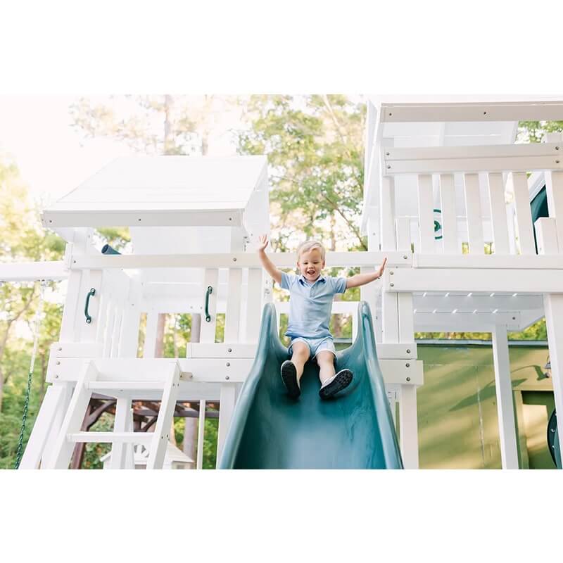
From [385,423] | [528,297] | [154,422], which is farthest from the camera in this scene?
[154,422]

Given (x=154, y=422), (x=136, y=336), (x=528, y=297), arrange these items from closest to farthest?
(x=528, y=297)
(x=136, y=336)
(x=154, y=422)

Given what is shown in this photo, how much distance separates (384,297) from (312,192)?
9422 millimetres

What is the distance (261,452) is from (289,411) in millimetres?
376

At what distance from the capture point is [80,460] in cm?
830

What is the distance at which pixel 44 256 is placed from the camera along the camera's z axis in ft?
40.7

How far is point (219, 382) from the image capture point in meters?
3.15

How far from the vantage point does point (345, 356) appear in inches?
127

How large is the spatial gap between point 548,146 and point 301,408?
2.14 meters

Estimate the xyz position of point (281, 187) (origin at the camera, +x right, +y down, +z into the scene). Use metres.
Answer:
(0.01, -2.13, 12.55)

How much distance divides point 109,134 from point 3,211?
293cm

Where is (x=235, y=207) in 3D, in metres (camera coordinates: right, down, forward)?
(-0.26, -0.42, 3.14)

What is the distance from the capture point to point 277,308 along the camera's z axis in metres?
4.88

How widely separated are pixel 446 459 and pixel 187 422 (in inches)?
240

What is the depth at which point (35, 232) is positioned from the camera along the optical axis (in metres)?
12.5

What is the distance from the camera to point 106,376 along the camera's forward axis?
3105 millimetres

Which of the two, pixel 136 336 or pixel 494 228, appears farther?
pixel 136 336

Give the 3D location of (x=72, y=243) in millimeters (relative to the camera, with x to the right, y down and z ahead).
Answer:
(-1295, -233, 3434)

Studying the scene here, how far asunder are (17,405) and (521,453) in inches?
424

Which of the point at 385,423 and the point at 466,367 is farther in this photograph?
the point at 466,367

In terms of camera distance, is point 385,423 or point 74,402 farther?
point 74,402

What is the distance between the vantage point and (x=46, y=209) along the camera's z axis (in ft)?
10.1

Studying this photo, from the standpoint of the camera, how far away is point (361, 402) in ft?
8.98
